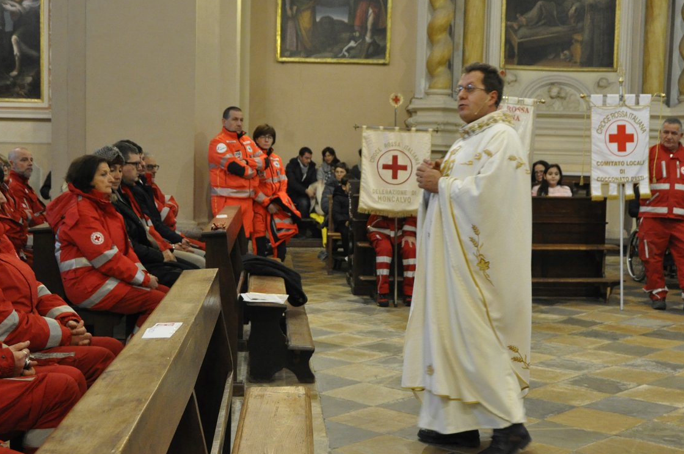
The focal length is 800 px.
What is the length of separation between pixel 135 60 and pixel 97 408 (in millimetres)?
5638

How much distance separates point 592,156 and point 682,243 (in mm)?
1229

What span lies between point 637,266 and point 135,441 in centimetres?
983

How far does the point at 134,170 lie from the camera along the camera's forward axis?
5.82 metres

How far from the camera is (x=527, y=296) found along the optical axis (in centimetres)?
374

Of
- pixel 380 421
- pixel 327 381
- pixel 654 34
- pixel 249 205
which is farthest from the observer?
pixel 654 34

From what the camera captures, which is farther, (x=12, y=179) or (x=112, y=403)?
(x=12, y=179)

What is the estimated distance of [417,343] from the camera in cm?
383

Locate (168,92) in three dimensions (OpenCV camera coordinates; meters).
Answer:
(-1.46, -1.13, 6.78)

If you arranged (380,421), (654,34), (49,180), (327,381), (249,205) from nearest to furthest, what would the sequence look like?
(380,421)
(327,381)
(249,205)
(49,180)
(654,34)

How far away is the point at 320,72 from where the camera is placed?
1310cm

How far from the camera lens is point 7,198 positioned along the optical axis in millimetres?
5908

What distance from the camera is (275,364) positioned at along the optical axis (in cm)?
497

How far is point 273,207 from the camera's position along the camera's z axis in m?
8.29

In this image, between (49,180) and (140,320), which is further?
(49,180)

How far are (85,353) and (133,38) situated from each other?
13.3 ft

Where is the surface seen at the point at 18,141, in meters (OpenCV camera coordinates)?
(-4.40, -1.17, 10.90)

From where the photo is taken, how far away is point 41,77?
11.0 metres

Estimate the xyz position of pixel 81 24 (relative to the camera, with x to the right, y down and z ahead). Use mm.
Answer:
(-2177, -1691, 6728)

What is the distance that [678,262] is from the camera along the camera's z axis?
791 cm

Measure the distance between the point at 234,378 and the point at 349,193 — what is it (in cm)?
467

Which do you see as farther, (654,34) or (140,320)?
(654,34)

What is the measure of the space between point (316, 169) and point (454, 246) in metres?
9.06
